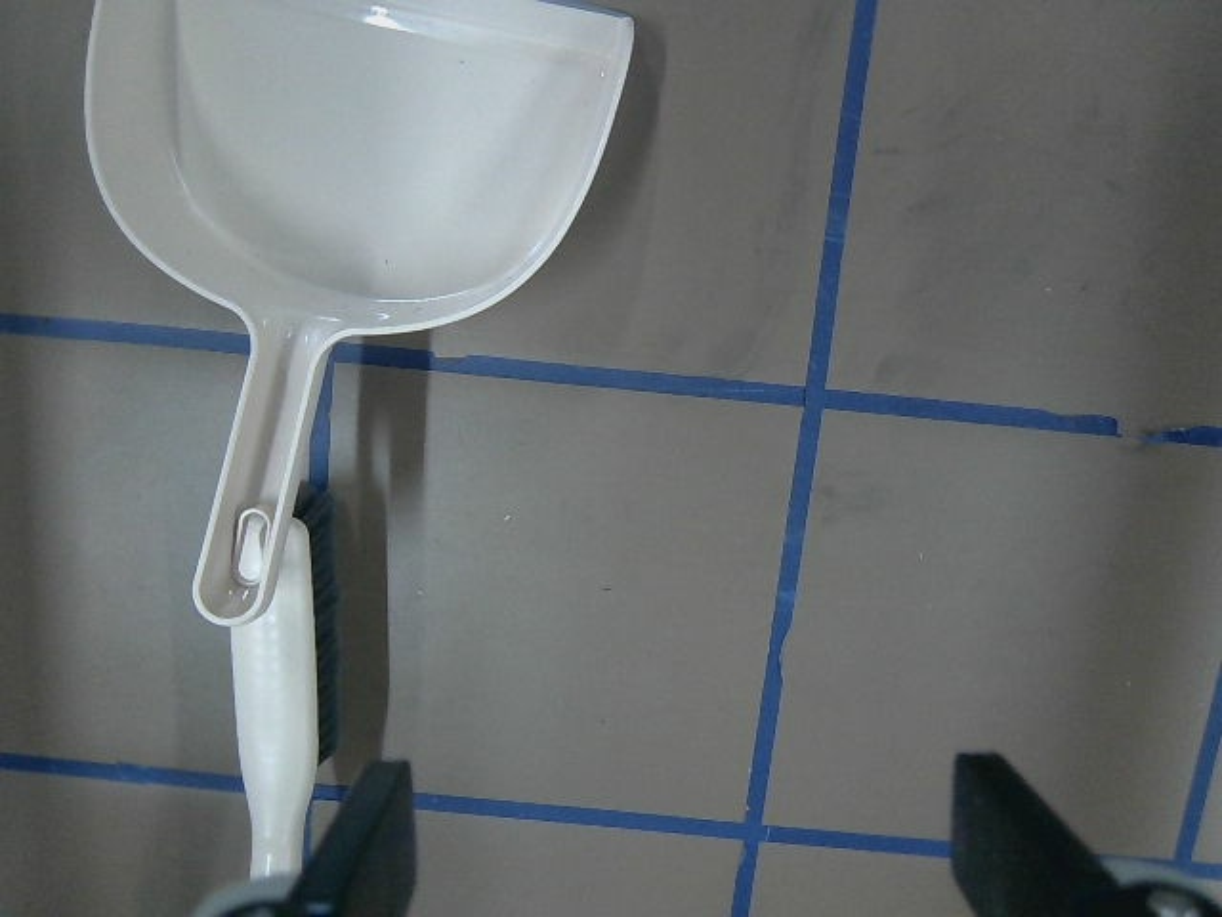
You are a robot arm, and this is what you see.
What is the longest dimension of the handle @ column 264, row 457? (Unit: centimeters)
13.0 centimeters

